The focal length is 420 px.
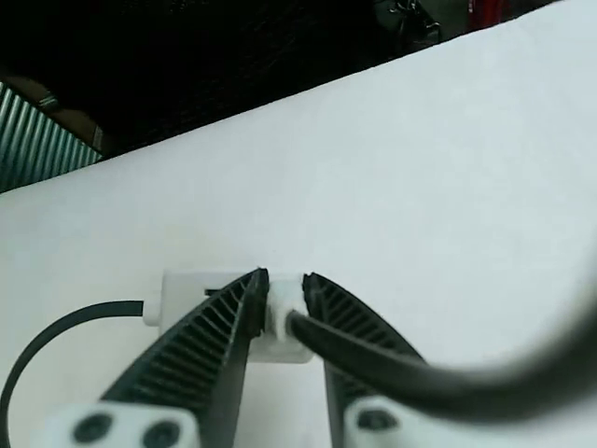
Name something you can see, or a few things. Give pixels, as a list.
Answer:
- black cord [48,333]

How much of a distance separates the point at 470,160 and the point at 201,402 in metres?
0.205

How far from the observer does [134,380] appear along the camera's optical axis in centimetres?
8.3

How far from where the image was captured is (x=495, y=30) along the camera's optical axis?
0.274 meters

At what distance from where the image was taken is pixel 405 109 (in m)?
0.267

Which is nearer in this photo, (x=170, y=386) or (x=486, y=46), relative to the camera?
(x=170, y=386)

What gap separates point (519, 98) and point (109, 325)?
0.282m

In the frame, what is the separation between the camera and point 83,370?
25.6cm

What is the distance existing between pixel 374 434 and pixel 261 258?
0.184m

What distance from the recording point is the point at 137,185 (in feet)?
1.027

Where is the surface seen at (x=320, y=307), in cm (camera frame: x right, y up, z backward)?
(0.4, -2.3, -11.6)

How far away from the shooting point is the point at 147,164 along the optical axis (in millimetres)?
320

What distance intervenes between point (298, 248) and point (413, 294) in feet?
0.231

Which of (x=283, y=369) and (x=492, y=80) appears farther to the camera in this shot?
(x=492, y=80)

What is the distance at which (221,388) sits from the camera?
0.086 metres

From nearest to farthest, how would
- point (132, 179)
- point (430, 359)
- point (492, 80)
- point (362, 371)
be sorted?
point (362, 371) < point (430, 359) < point (492, 80) < point (132, 179)

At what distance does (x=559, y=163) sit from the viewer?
0.724ft

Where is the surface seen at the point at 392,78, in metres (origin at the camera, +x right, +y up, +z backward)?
(0.057, 0.097, -0.282)
